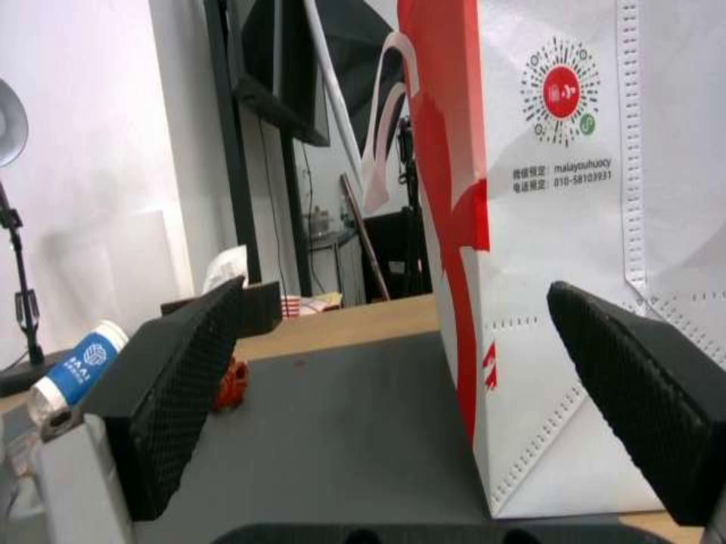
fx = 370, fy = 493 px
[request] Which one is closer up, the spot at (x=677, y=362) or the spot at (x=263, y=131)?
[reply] The spot at (x=677, y=362).
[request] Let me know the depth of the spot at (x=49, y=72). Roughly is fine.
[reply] Approx. 843mm.
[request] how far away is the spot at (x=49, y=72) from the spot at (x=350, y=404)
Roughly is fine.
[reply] Approx. 947mm.
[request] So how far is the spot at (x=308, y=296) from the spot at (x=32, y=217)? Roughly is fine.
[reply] Approx. 906mm.
